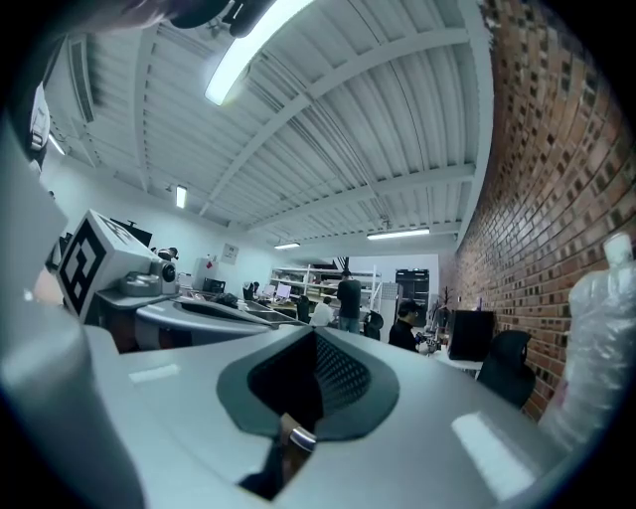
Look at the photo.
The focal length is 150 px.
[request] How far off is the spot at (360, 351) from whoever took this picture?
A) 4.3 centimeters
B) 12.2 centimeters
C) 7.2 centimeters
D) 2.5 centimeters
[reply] C
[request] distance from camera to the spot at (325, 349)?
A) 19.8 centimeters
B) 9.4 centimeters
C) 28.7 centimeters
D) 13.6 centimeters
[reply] B
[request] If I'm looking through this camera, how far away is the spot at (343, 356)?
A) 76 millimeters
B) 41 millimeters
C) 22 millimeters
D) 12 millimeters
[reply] A
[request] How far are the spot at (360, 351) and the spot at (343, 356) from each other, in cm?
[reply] 1.2 centimeters.
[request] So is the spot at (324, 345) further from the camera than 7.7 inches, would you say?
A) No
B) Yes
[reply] A
